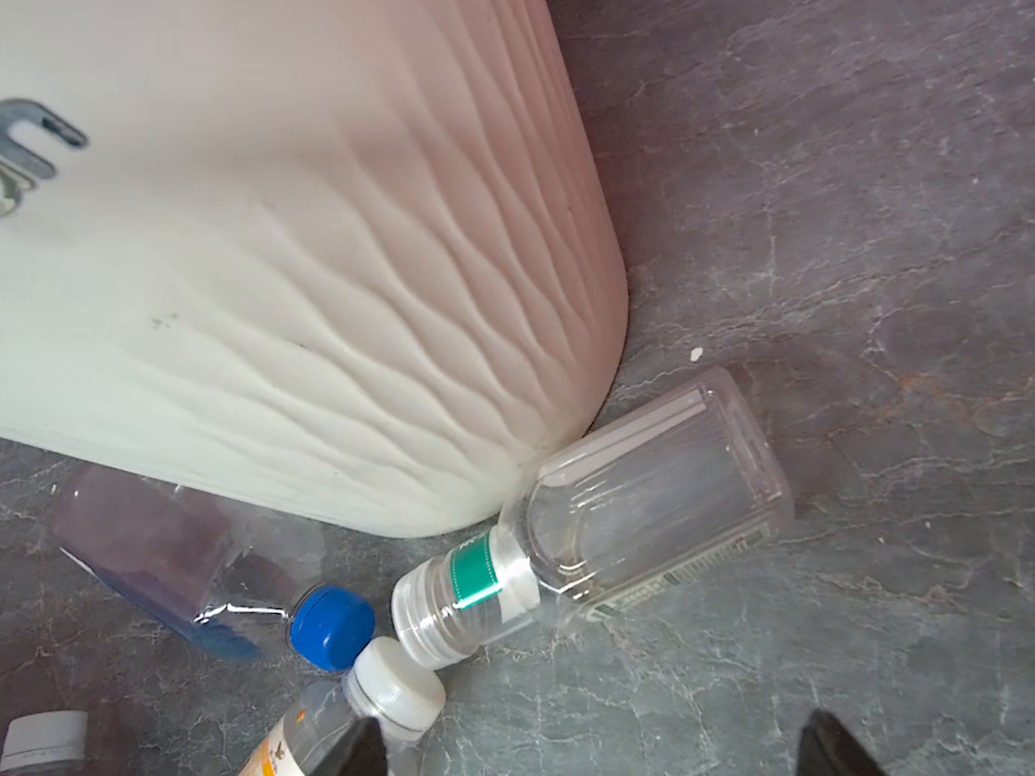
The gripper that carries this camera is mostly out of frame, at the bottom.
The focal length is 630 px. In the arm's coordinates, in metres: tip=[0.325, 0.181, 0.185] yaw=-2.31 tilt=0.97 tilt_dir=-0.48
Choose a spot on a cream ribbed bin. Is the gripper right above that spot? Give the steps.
Cream ribbed bin: pixel (187, 192)
Going straight down, the gripper lands at: (731, 733)
Gap right in the image ≈ -0.062 m
Gap up in the image ≈ 0.087 m
Image right, in the arm's axes = (cos(yaw), sin(yaw)) = (cos(-2.31), sin(-2.31)) = (-0.674, -0.739)
Image up, in the arm's axes = (-sin(yaw), cos(yaw)) = (0.739, -0.674)
Move = gap right × image right + gap up × image up = -0.062 × (-0.674, -0.739) + 0.087 × (0.739, -0.674) = (0.106, -0.013) m
New position = tip + move = (0.325, 0.181) + (0.106, -0.013) = (0.431, 0.168) m
Length of the move = √(0.106² + (-0.013)²) = 0.107 m
Lined up (within 0.02 m)? 0.107 ≥ 0.02, so no
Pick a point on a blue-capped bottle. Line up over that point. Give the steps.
Blue-capped bottle: pixel (206, 567)
Going straight down, the gripper lands at: (731, 733)
Gap right in the image ≈ -0.210 m
Gap up in the image ≈ 0.061 m
Image right, in the arm's axes = (cos(yaw), sin(yaw)) = (cos(-2.31), sin(-2.31)) = (-0.674, -0.739)
Image up, in the arm's axes = (-sin(yaw), cos(yaw)) = (0.739, -0.674)
Move = gap right × image right + gap up × image up = -0.210 × (-0.674, -0.739) + 0.061 × (0.739, -0.674) = (0.187, 0.114) m
New position = tip + move = (0.325, 0.181) + (0.187, 0.114) = (0.512, 0.295) m
Length of the move = √(0.187² + 0.114²) = 0.219 m
Lined up before moving (within 0.02 m)? 0.219 ≥ 0.02, so no
